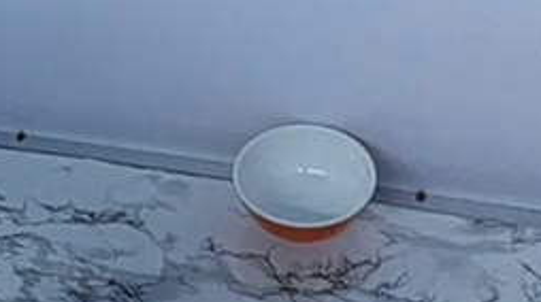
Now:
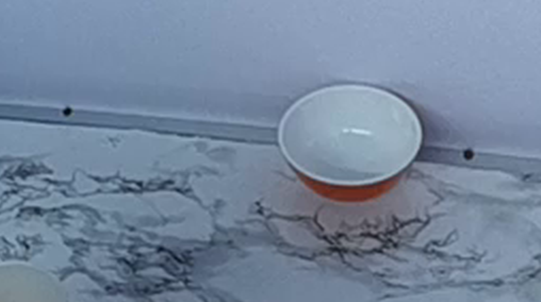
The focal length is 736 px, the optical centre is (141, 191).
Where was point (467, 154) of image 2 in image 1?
[420, 196]
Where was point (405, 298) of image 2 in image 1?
out of view
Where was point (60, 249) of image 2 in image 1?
[10, 278]
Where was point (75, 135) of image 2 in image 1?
[28, 161]
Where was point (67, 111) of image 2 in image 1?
[20, 136]
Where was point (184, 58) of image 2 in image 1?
[141, 90]
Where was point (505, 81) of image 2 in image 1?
[462, 128]
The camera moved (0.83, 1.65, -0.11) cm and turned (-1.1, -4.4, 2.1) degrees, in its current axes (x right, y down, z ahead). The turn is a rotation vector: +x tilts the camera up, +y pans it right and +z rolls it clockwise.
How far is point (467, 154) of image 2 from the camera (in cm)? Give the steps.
Match in image 1: (420, 196)
Lens distortion: too large to triangulate
Estimated depth ≈ 61.5 cm
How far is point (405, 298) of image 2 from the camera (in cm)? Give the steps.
Match in image 1: out of view, so can't triangulate
Estimated depth ≈ 52.8 cm
